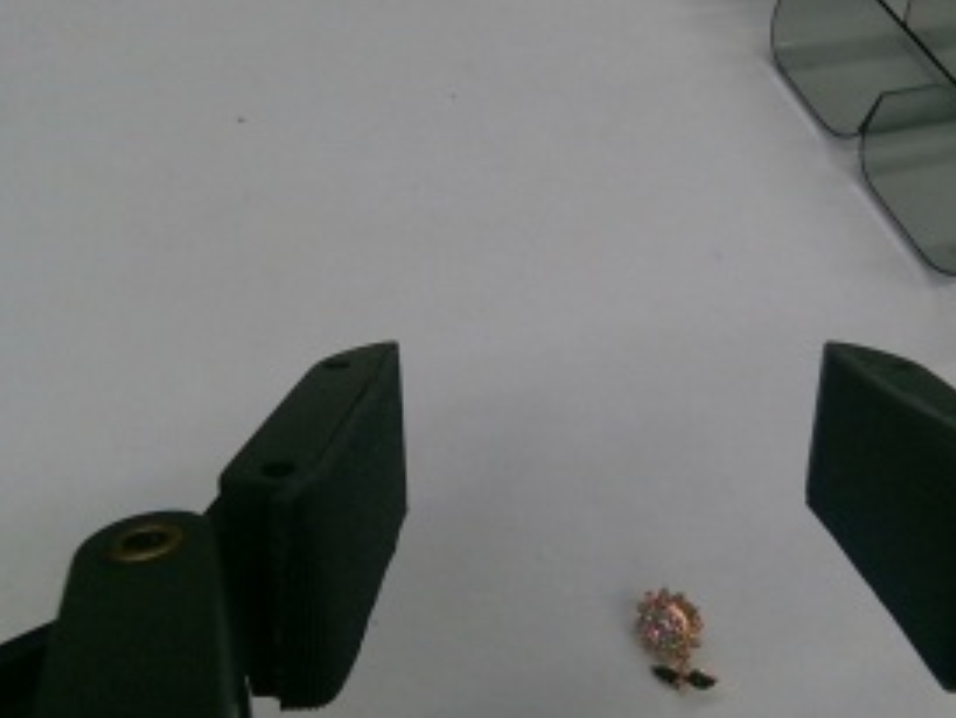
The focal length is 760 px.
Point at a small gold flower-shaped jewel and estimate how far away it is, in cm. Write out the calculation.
Position in the image: (670, 625)
Edge pixels: (661, 589), (682, 682)
Span in pixels = sqrt((682 - 661)^2 + (682 - 589)^2) = 95 px
Physical span: about 2.0 cm
Depth = focal length * physical span / span in pixels = 760 * 2.0 / 95 = 16.0 cm
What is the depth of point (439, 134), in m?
0.234
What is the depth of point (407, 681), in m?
0.153
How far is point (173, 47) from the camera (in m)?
0.239
